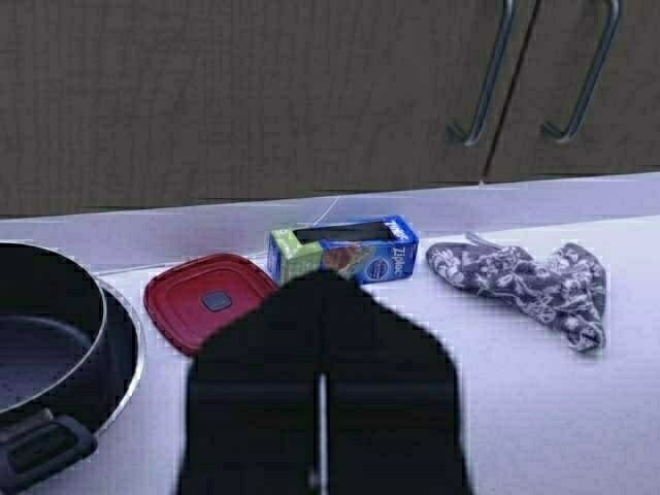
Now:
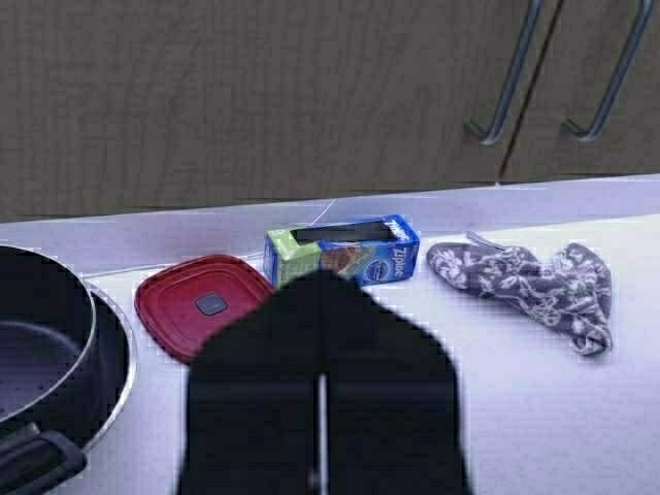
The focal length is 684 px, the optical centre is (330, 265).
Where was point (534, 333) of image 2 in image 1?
[530, 330]
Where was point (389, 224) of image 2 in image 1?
[389, 224]
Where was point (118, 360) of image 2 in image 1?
[126, 352]
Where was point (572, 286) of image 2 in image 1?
[567, 284]
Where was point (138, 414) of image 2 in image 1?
[147, 404]
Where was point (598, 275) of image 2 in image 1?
[593, 274]
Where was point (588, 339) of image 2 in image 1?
[582, 336]
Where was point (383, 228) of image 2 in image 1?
[383, 228]
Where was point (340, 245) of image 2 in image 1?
[341, 245]
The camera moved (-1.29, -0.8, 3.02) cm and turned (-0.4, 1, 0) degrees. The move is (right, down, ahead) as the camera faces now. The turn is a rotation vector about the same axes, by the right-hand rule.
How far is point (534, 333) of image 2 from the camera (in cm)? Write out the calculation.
In image 1: (530, 330)
Lens distortion: small
Corrected for the turn = (530, 330) rotated by (0.4, -1, 0) degrees = (517, 325)
Disparity in x = 517 - 534 = -17 px
Pixels from centre = 517 - 330 = 187 px
Depth = (focal length * move right - pixels from centre * move ahead) / disparity = (684 * (-1.29) - 187 * 3.02) / (-17) = (-882.36 - 564.74) / (-17) = -1447.1 / (-17) = 85.1 cm
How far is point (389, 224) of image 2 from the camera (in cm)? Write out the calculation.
In image 1: (389, 224)
Lens distortion: small
Corrected for the turn = (389, 224) rotated by (0.4, -1, 0) degrees = (377, 219)
Disparity in x = 377 - 389 = -12 px
Pixels from centre = 377 - 330 = 47 px
Depth = (focal length * move right - pixels from centre * move ahead) / disparity = (684 * (-1.29) - 47 * 3.02) / (-12) = (-882.36 - 141.94) / (-12) = -1024.3 / (-12) = 85.4 cm
